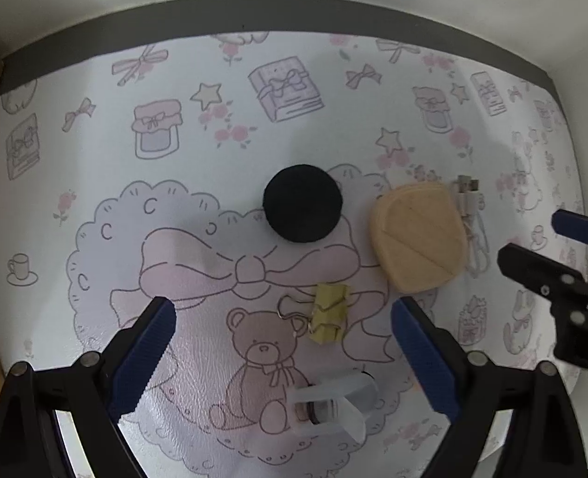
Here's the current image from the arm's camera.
1. For this photo, is pixel column 505, row 231 or pixel column 235, row 115 closer to the camera?
pixel column 235, row 115
2. For this photo, is pixel column 412, row 293 or pixel column 466, row 26 closer to the camera?
pixel column 412, row 293
3. What's the spatial distance between pixel column 306, row 326 and pixel column 505, row 231? A rough figure will do.
~0.17 m
4. I'd like the distance from the camera to pixel column 343, row 132. A rough figure will do.
~0.16 m
5. Pixel column 306, row 326 is how far from the camera? A rough figure will do.
~0.16 m
6. what is distance between pixel column 412, row 293 and pixel column 343, row 132
A rough figure will do.
~0.10 m
